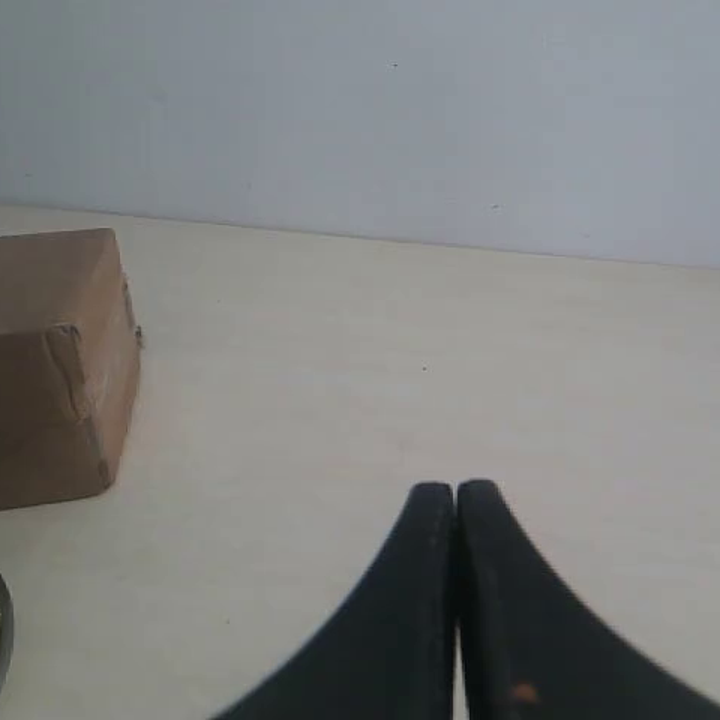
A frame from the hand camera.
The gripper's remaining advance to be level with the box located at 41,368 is 9.1 in.
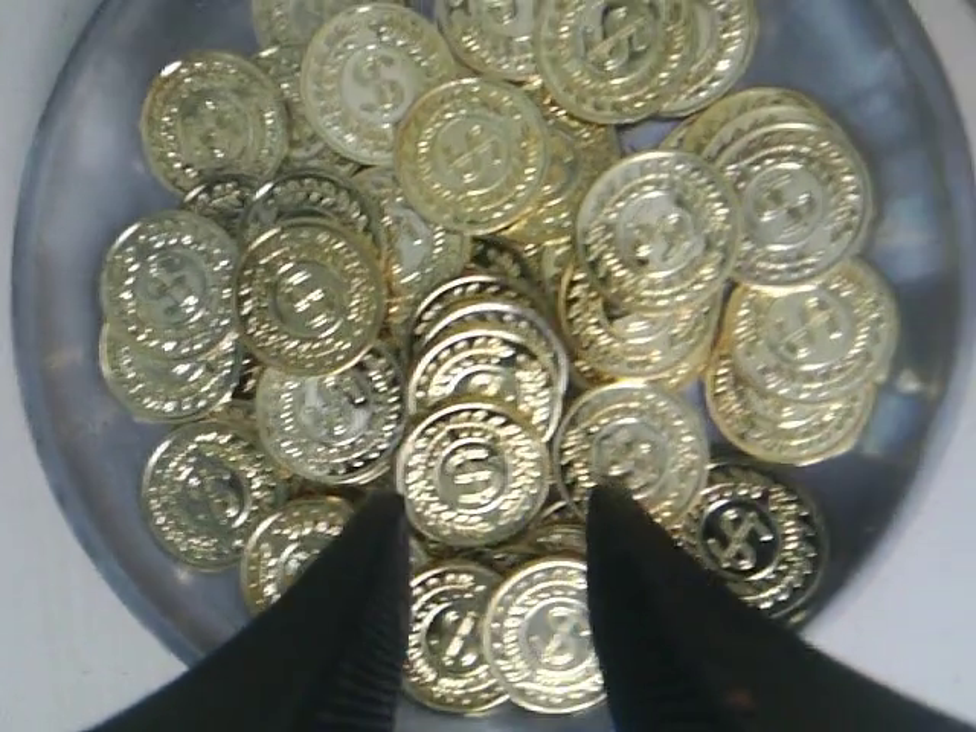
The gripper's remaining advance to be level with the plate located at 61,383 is 2.3 in.
